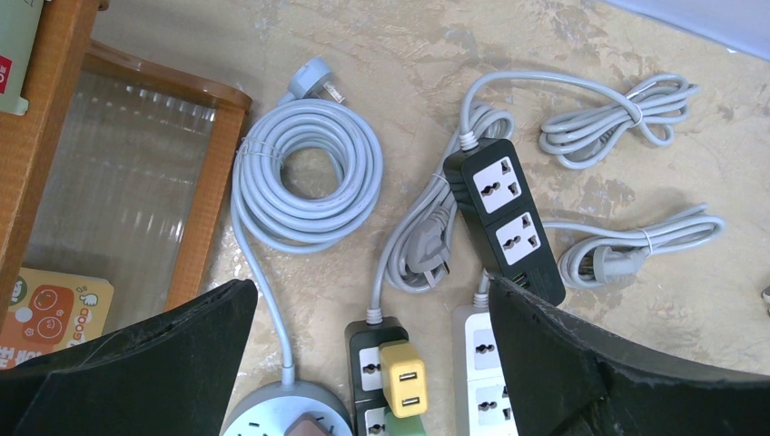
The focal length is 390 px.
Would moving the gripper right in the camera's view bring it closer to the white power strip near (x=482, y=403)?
yes
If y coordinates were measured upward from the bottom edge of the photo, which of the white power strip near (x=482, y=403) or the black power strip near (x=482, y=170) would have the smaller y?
the white power strip
